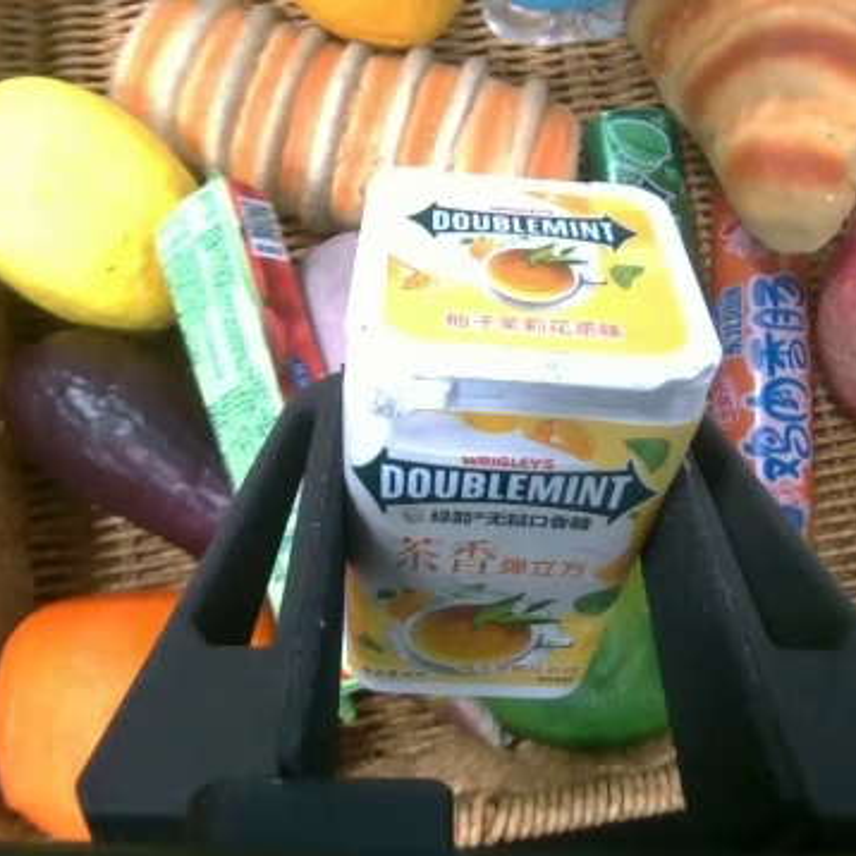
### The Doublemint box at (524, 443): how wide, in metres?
Approx. 0.046 metres

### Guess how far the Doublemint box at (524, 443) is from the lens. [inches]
Approx. 4.0 inches

